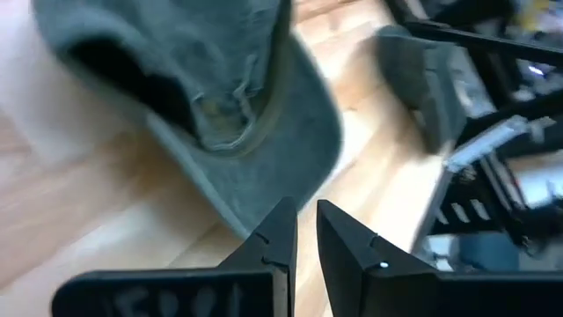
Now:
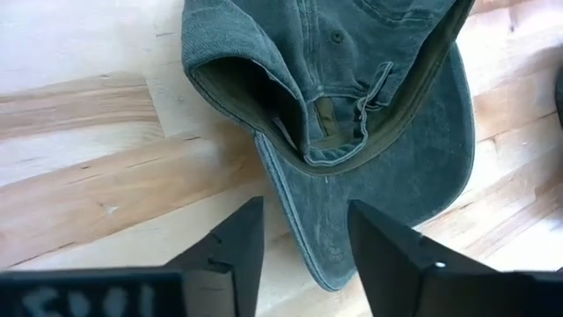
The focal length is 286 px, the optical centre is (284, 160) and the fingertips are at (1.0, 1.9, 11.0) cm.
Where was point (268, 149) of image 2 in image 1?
[170, 134]
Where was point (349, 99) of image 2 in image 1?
[229, 96]
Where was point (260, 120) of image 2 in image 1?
[151, 111]
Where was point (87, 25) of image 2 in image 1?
out of view
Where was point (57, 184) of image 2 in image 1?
out of view
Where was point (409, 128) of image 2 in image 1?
[285, 106]
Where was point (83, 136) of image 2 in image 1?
out of view
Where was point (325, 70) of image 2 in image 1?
[198, 74]
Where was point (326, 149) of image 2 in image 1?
[222, 139]
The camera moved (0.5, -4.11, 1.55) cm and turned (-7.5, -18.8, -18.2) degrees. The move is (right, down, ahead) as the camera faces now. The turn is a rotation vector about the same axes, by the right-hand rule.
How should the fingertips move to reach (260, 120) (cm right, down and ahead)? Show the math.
Match in image 1: (151, 111)
Lens distortion: small
Without the rotation = (151, 111) rotated by (7.5, 18.8, 18.2) degrees = (275, 54)
Disparity in y = 54 - 120 = -66 px
Pixels from centre = 54 - 160 = -106 px
Depth = (focal length · move down - pixels from centre · move ahead) / disparity = (286 · (-4.11) - (-106) · 1.55) / (-66) = (-1175.46 - (-164.3)) / (-66) = -1011.16 / (-66) = 15.3 cm
Right of the camera = (x - centre x) · depth / focal length = (260 - 284) · 15.3 / 286 = -1.3 cm
Down from the camera = (y - centre y) · depth / focal length = (120 - 160) · 15.3 / 286 = -2.1 cm
Offset = (right, down, depth) - fingertips = (-1.3, -2.1, 15.3) - (1.0, 1.9, 11.0) = (-2.3, -4.0, 4.3) cm
Would the fingertips close on that exact spot? no
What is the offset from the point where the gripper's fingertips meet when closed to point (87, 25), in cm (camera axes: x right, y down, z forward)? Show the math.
Match in image 1: out of view, so can't triangulate
Depth by eye ≈ 16.7 cm
Right of the camera ≈ -11.7 cm
Down from the camera ≈ -8.0 cm
Offset = (right, down, depth) - fingertips = (-11.7, -8.0, 16.7) - (1.0, 1.9, 11.0) = (-12.7, -9.9, 5.7) cm
Would the fingertips close on that exact spot? no
